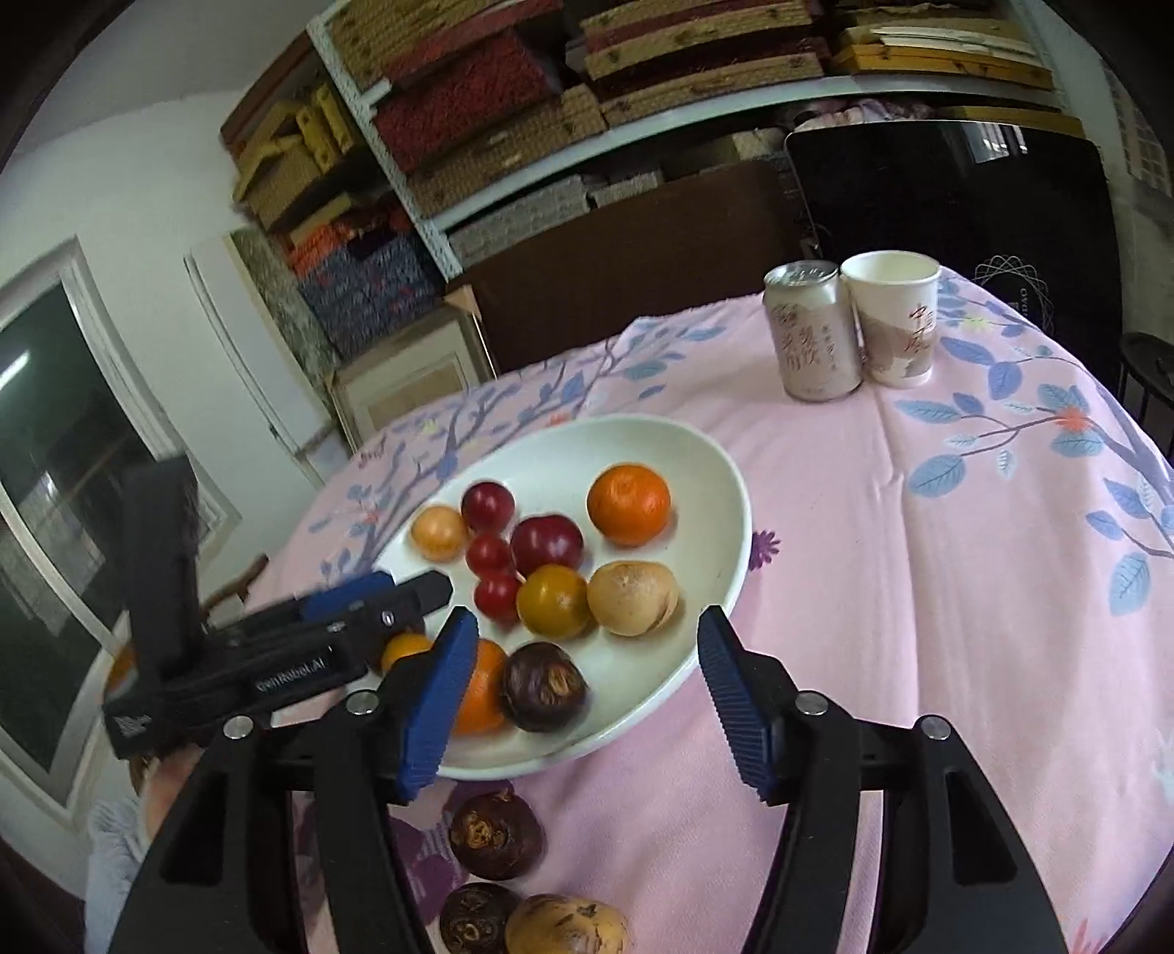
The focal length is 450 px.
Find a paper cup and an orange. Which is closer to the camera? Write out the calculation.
Paper cup: pixel (894, 286), depth ≈ 20.6 cm
Orange: pixel (629, 501), depth ≈ 23.5 cm
Compare the depths: 20.6 < 23.5
Closer to the camera: paper cup
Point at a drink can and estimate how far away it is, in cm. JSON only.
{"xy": [808, 310], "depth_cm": 24.8}
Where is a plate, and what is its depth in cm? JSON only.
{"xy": [548, 468], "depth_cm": 33.4}
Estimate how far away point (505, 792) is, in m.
0.159
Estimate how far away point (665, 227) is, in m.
0.887
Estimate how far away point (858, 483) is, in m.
0.221
